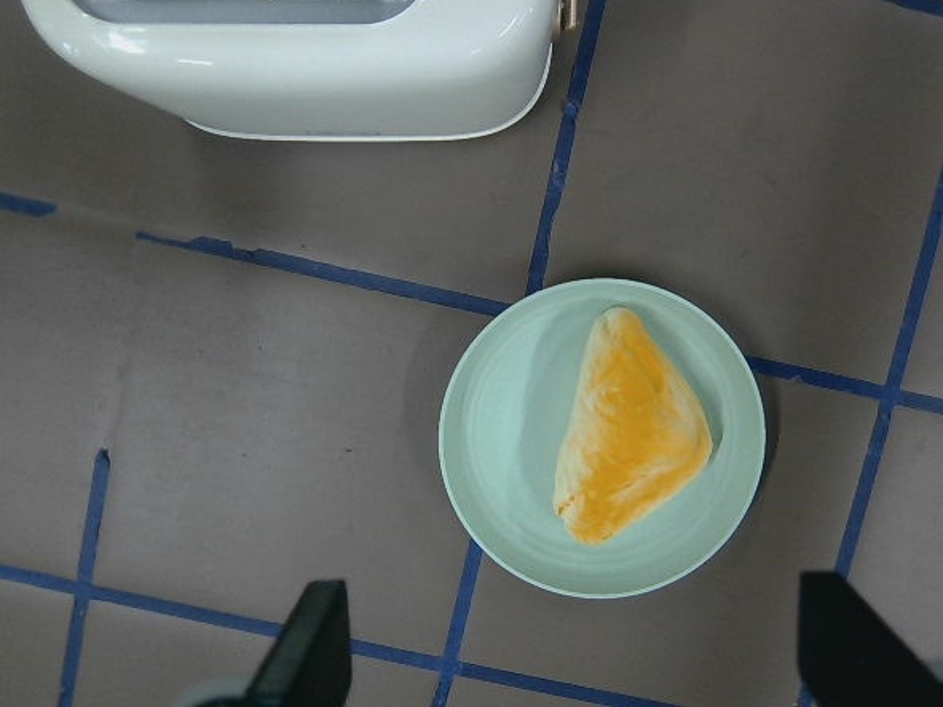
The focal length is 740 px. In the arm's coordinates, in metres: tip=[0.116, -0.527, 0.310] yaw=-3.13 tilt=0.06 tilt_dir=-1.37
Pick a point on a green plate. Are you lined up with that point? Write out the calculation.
Green plate: pixel (508, 396)
Spot straight below the gripper: (540, 398)
Offset right in the picture ≈ -0.021 m
Offset up in the picture ≈ 0.002 m
Picture right, in the arm's axes = (cos(yaw), sin(yaw)) = (cos(-3.13), sin(-3.13)) = (-1.000, -0.012)
Picture up, in the arm's axes = (-sin(yaw), cos(yaw)) = (0.012, -1.000)
Move = offset right × picture right + offset up × picture up = -0.021 × (-1.000, -0.012) + 0.002 × (0.012, -1.000) = (0.021, -0.002) m
Target = tip + move = (0.116, -0.527) + (0.021, -0.002) = (0.137, -0.529) m
Length of the move = √(0.021² + (-0.002)²) = 0.021 m
Lined up (within 0.02 m)? 0.021 ≥ 0.02, so no
